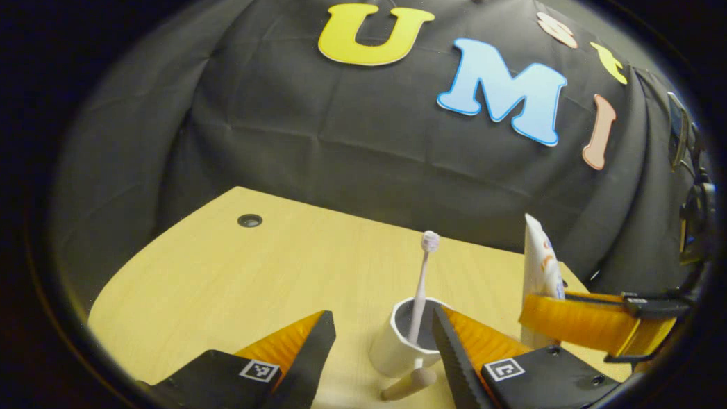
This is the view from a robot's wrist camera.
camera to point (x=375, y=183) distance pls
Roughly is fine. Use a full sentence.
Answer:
The camera sees point (x=375, y=183) at a depth of 66 centimetres.
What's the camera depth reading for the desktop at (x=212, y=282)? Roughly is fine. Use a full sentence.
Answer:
The photo places the desktop at (x=212, y=282) at a depth of 31 centimetres.
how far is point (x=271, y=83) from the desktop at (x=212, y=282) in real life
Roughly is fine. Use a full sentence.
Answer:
The Euclidean distance from the desktop at (x=212, y=282) to point (x=271, y=83) measures 65 centimetres.
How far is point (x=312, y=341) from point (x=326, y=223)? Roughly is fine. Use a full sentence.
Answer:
The distance from point (x=312, y=341) to point (x=326, y=223) is 51 centimetres.
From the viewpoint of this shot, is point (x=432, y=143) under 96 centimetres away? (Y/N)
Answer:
Y.
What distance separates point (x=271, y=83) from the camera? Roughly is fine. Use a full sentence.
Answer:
From the viewpoint of this photo, point (x=271, y=83) is 57 centimetres away.
